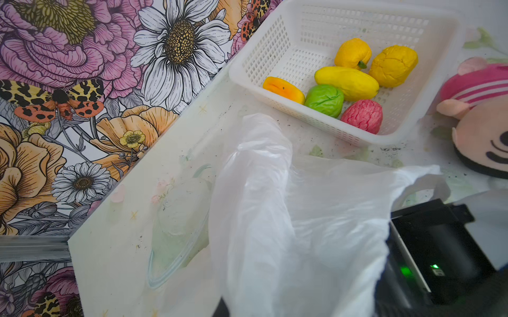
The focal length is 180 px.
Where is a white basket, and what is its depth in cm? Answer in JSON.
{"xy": [248, 74], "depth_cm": 43.4}
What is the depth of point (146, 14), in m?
0.400
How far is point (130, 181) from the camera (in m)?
0.524
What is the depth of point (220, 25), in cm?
52.7
